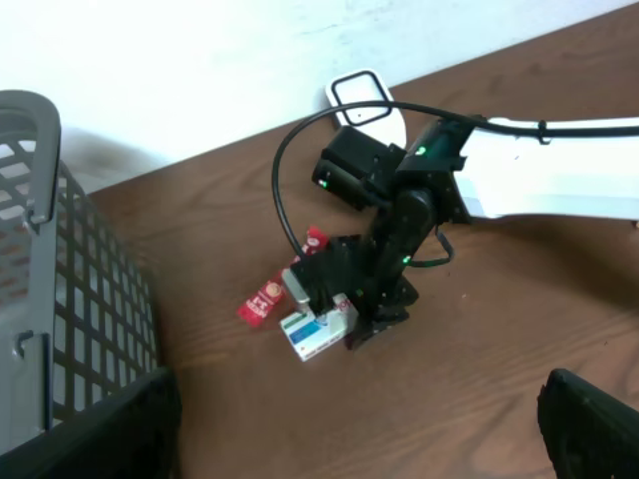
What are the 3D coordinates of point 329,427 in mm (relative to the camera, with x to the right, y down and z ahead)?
(12, 204, 468)

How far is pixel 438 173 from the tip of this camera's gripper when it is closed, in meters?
0.24

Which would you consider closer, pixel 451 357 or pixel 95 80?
pixel 451 357

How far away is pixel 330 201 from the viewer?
2.085 feet

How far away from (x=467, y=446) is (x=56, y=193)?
0.44 metres

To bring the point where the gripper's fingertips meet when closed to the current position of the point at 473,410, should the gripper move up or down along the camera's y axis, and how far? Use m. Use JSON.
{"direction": "down", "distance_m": 0.151}

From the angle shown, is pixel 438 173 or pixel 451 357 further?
pixel 451 357

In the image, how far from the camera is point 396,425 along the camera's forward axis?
45.8 cm

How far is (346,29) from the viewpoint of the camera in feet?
2.12

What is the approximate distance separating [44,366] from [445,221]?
283 mm

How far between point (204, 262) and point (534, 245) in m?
0.45

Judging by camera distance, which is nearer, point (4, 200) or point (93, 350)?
point (93, 350)

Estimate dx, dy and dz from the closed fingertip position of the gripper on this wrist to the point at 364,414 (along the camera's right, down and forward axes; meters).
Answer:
(0.042, 0.158, 0.374)

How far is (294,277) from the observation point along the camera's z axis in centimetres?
43.0

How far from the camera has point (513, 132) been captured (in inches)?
11.39

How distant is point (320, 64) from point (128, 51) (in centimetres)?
26.8

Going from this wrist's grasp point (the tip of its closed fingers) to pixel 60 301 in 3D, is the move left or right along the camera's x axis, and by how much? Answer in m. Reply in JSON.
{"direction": "left", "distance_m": 0.181}

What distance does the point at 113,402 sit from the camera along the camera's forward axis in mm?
79

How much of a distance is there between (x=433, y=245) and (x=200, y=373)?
332 millimetres

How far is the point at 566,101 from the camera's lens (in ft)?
2.21

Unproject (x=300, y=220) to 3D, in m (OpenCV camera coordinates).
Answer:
(-0.026, -0.028, 0.626)

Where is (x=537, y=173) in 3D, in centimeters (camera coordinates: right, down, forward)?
(13.9, -4.2, 26.5)

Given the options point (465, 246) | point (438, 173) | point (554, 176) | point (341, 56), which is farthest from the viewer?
point (341, 56)

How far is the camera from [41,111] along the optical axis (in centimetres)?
37.0

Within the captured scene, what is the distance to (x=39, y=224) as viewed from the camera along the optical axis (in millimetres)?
317

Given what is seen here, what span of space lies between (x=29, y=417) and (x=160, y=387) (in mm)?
199

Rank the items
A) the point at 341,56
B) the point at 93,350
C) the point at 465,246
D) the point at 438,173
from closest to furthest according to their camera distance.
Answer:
the point at 438,173
the point at 93,350
the point at 465,246
the point at 341,56
